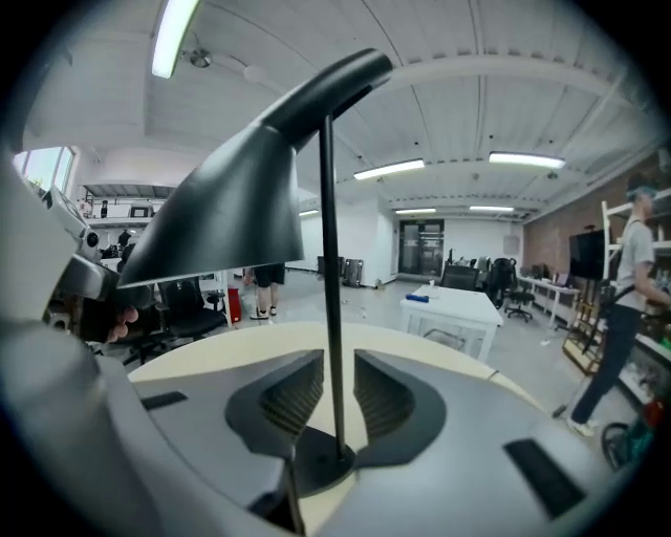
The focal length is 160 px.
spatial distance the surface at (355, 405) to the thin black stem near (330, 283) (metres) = 0.30
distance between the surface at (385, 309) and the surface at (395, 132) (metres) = 2.92
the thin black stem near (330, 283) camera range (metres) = 0.11
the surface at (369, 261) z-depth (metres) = 4.62
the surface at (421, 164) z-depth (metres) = 1.85
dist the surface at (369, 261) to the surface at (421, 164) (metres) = 3.04
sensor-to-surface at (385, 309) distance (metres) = 2.90
